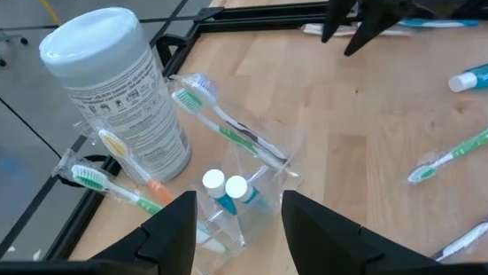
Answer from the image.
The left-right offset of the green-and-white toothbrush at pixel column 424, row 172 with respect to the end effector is 23.4 centimetres to the right.
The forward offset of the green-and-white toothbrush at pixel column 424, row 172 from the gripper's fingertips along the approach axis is 20.3 centimetres.
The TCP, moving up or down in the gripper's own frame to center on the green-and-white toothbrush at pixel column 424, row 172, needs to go 8.0 centimetres down.
